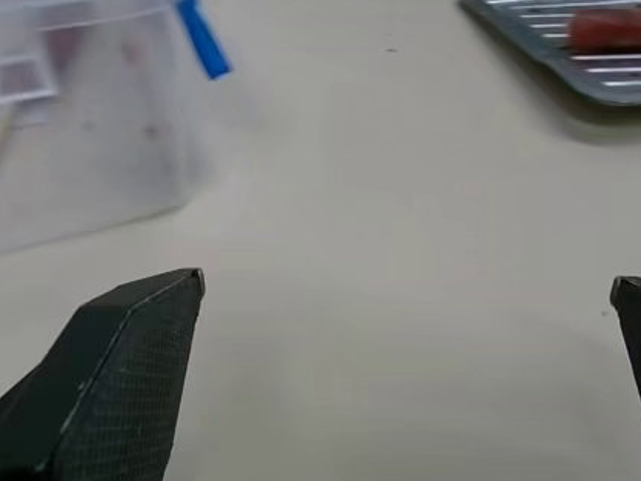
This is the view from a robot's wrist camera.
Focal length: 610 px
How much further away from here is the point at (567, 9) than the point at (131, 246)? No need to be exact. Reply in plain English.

11 centimeters behind.

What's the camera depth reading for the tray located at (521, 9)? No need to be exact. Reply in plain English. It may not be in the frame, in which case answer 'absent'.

29 centimeters.

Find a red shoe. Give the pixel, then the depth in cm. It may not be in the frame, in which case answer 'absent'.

absent

